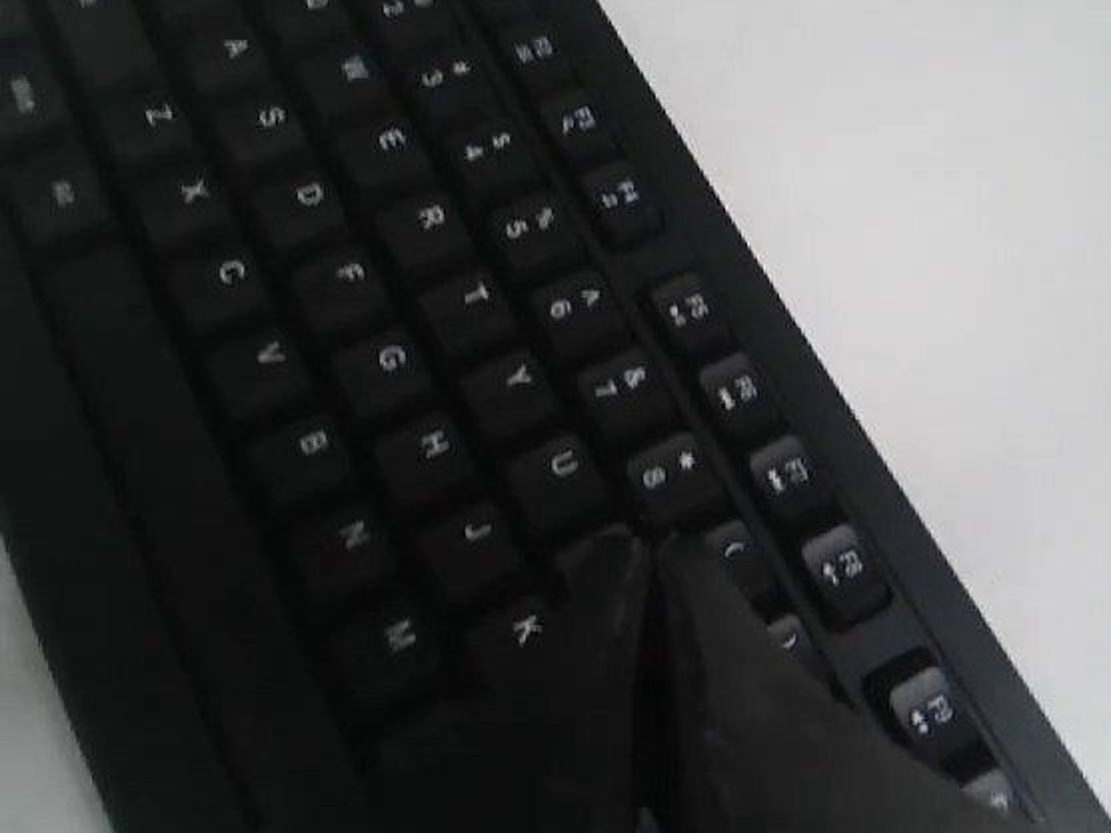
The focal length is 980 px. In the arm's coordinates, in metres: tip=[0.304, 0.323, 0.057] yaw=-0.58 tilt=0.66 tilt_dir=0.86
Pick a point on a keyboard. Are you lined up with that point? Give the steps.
Keyboard: at (388, 308)
Spot straight below the gripper: (608, 665)
Gap right in the picture ≈ -0.043 m
Gap up in the picture ≈ 0.064 m
Picture right, in the arm's axes = (cos(yaw), sin(yaw)) = (cos(-0.58), sin(-0.58)) = (0.836, -0.548)
Picture up, in the arm's axes = (-sin(yaw), cos(yaw)) = (0.548, 0.836)
Move = gap right × picture right + gap up × picture up = -0.043 × (0.836, -0.548) + 0.064 × (0.548, 0.836) = (-0.001, 0.077) m
New position = tip + move = (0.304, 0.323) + (-0.001, 0.077) = (0.303, 0.400) m
Length of the move = √((-0.001)² + 0.077²) = 0.077 m
Lined up (within 0.02 m)? 0.077 ≥ 0.02, so no
